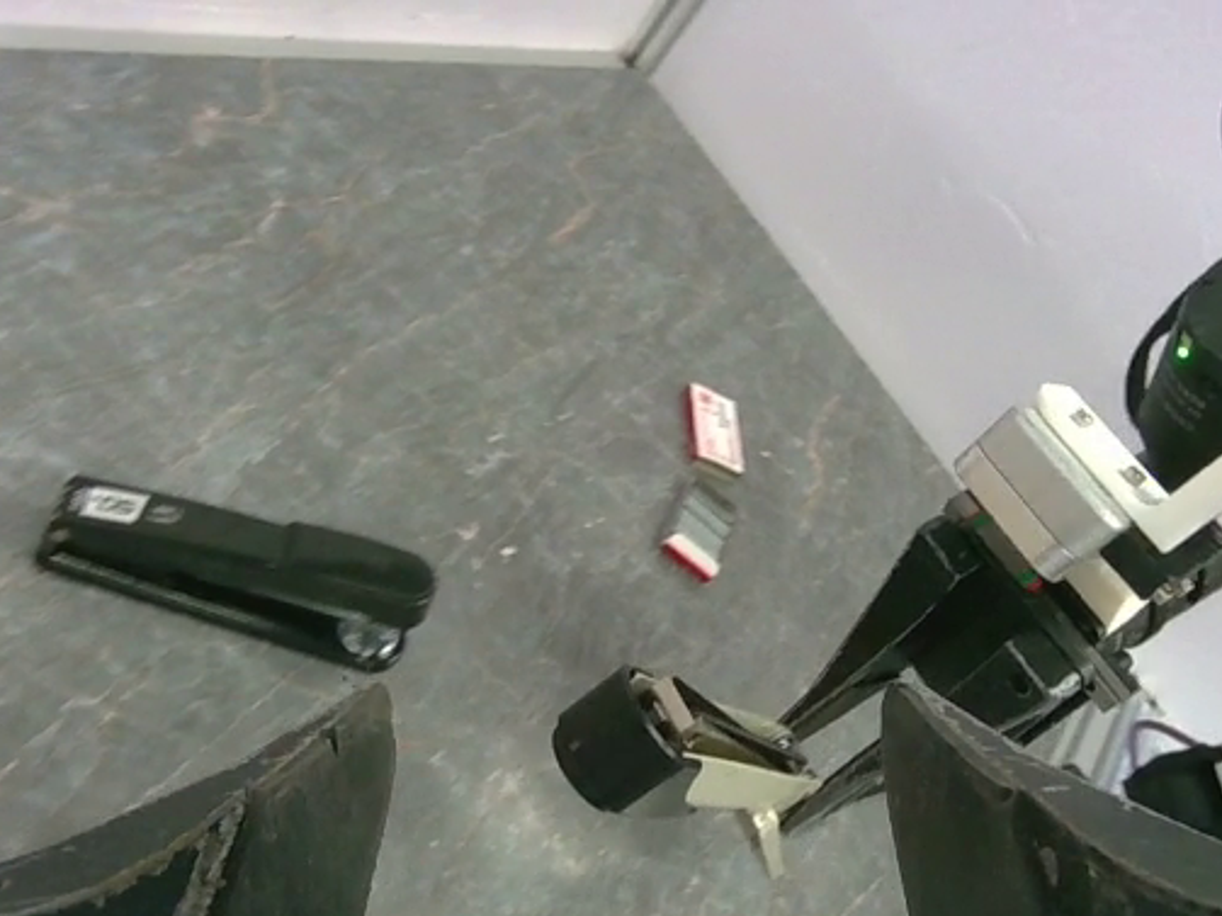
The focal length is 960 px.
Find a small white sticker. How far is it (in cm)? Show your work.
Position in the image: (108, 504)
Edges: (82, 499), (141, 510)
Apparent size = sqrt((141 - 82)^2 + (510 - 499)^2) = 60 px
Actual size: about 2.2 cm
Distance = focal length * actual size / apparent size = 960 * 2.2 / 60 = 35.2 cm
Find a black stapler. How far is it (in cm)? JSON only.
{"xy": [338, 596], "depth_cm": 39.1}
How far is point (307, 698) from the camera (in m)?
0.413
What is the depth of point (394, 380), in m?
0.528
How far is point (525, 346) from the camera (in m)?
0.608
